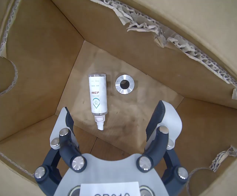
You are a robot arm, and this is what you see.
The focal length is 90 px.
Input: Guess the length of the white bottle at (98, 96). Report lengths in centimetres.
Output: 14 centimetres.
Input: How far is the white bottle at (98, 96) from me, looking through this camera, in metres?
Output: 0.20 metres.
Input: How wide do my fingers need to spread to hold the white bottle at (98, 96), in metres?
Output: 0.04 metres.
